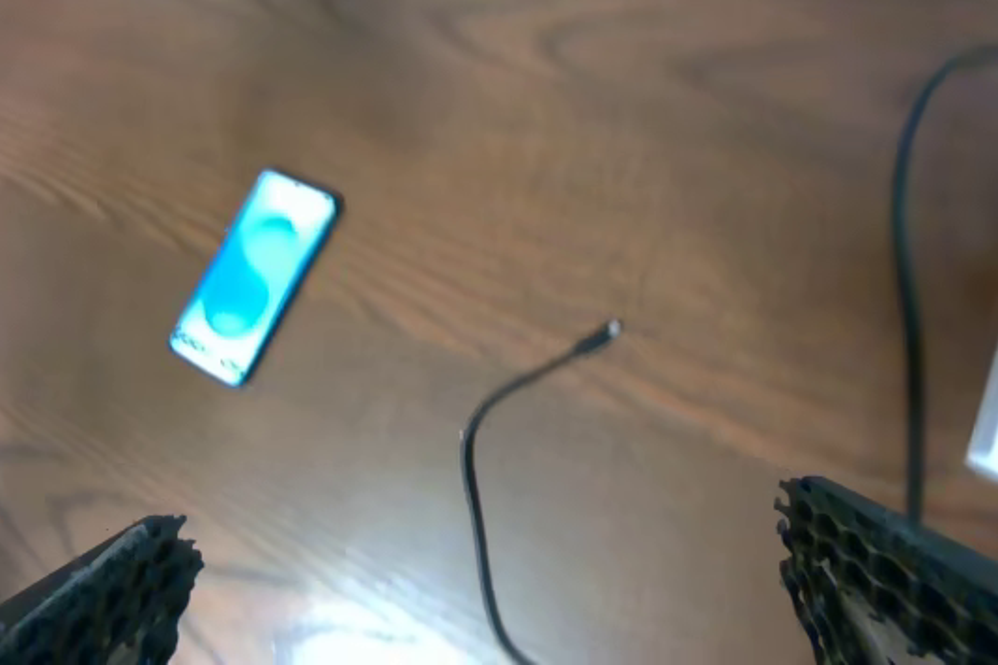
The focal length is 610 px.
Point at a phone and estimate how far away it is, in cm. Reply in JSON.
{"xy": [277, 232], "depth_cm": 45.4}
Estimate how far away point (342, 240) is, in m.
0.45
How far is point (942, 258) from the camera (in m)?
0.36
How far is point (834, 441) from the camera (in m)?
0.35
